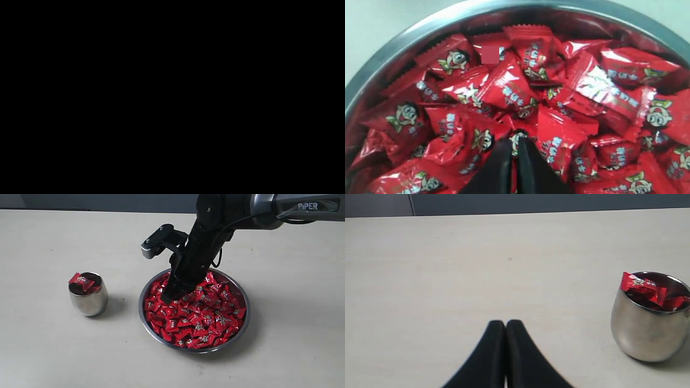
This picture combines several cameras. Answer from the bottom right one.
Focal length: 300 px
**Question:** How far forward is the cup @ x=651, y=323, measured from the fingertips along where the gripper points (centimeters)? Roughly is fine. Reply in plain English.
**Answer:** That'd be 16 cm.

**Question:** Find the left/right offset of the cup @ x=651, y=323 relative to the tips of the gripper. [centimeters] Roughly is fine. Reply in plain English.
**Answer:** Roughly 14 cm right.

